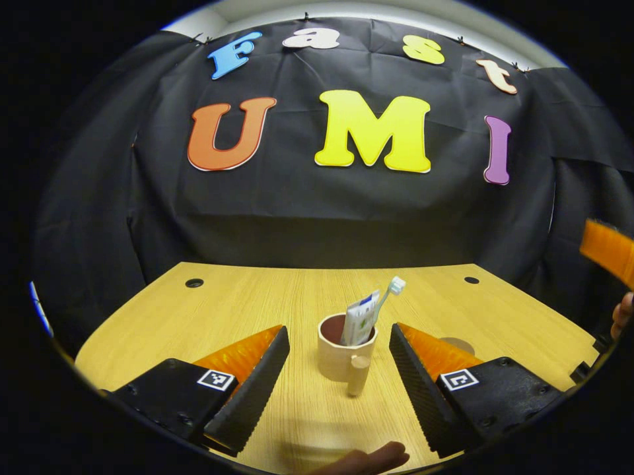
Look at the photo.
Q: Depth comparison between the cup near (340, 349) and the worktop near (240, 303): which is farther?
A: Looks like the worktop.
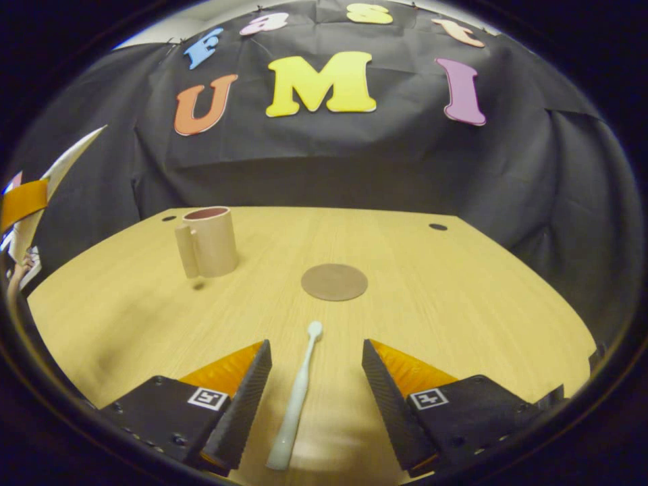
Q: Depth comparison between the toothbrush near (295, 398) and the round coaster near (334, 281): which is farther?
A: Looks like the round coaster.
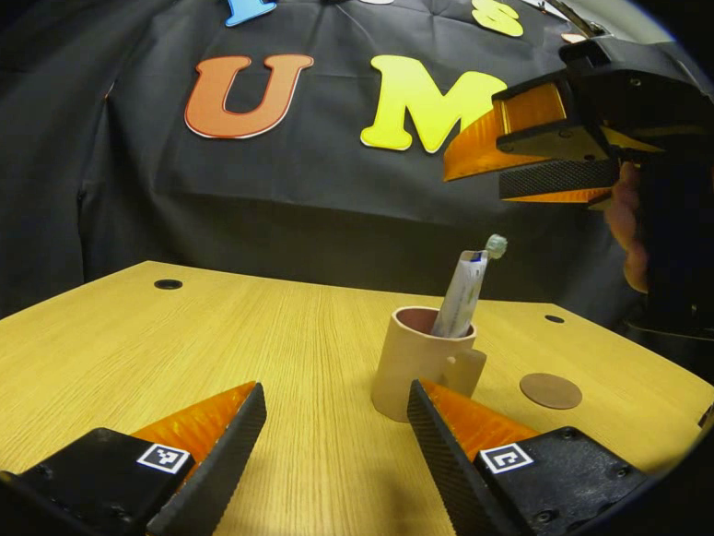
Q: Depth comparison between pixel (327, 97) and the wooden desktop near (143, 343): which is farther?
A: Looks like pixel (327, 97).
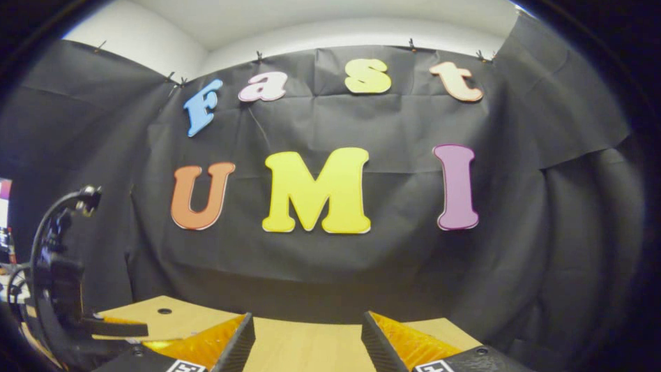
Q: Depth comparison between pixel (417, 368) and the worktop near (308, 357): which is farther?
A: Looks like the worktop near (308, 357).
